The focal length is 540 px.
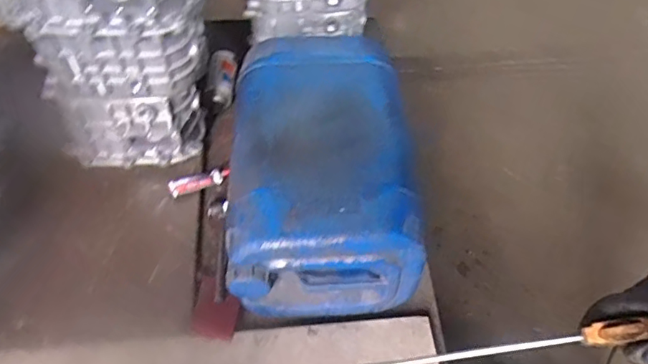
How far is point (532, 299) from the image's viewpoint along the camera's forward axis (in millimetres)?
1439

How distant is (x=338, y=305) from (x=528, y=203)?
888mm

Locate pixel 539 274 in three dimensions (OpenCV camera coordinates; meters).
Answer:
(0.588, 0.251, 1.465)

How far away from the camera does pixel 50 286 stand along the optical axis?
2.915ft

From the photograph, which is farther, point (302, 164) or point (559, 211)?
point (559, 211)

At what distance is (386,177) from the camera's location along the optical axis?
77.3cm

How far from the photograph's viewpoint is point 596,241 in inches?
57.58

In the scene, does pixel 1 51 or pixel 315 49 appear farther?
pixel 1 51

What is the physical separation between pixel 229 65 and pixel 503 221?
2.805 feet

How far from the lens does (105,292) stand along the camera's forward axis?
0.895 m

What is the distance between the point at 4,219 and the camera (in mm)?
934

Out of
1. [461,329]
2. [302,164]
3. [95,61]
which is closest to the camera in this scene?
[302,164]

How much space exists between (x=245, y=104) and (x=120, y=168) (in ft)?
1.156

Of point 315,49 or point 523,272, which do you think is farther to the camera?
point 523,272

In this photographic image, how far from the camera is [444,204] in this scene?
150.1 centimetres

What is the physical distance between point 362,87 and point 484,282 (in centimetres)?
81.4

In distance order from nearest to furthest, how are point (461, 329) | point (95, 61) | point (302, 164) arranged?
1. point (302, 164)
2. point (95, 61)
3. point (461, 329)

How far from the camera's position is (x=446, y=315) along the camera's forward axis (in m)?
1.419

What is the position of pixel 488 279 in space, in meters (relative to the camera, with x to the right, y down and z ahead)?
(0.447, 0.266, 1.461)

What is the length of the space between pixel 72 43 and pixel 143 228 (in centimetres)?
33.3

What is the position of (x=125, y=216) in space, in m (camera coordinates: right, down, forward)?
(-0.358, 0.063, 0.969)

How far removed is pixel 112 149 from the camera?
1025 mm

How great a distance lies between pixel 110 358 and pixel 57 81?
0.469 meters
